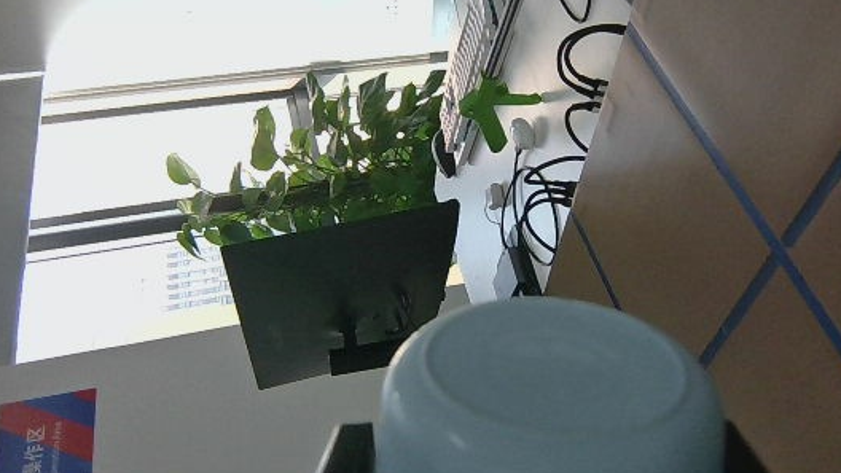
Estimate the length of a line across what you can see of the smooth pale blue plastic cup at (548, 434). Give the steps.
True span ≈ 5.6 cm
Opposite edges: (376, 434), (722, 434)
Span in the image = 722 − 376 = 346 px
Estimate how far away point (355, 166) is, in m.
3.119
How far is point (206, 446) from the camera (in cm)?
240.3
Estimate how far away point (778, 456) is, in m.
0.509
